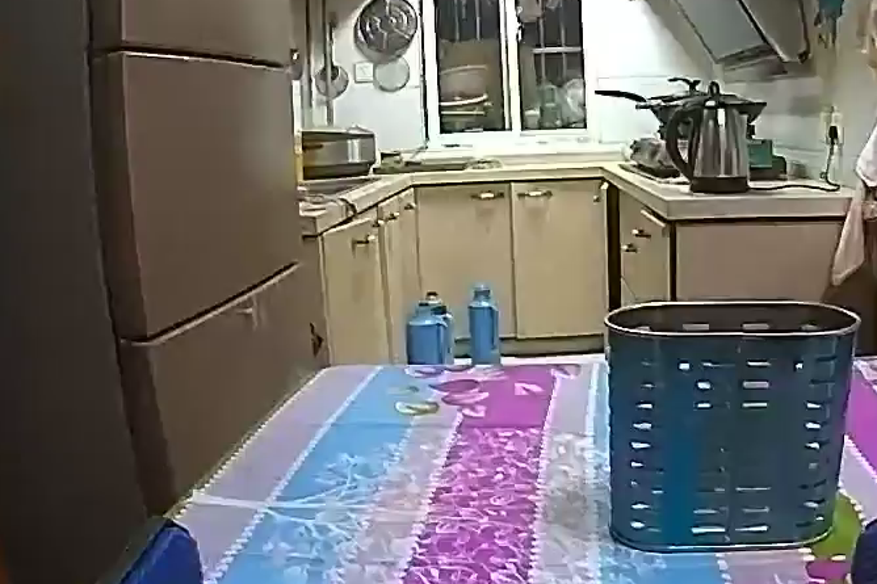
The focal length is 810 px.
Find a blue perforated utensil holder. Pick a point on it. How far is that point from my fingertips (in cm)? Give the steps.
Where the fingertips would meet: at (520, 496), depth ≈ 13.1 cm
Blue perforated utensil holder: at (725, 396), depth ≈ 45.4 cm
Ahead = object depth − fingertip depth = 45.4 − 13.1 = 32.3 cm
Right of the fingertips ≈ 11.7 cm
Down from the fingertips ≈ 2.9 cm
Straight-line distance = √(ahead² + right² + down²) = √(32.3² + 11.7² + 2.9²) = 34.5 cm
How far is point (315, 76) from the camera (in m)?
3.510
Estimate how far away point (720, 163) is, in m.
1.921
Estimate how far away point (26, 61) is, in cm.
84.2
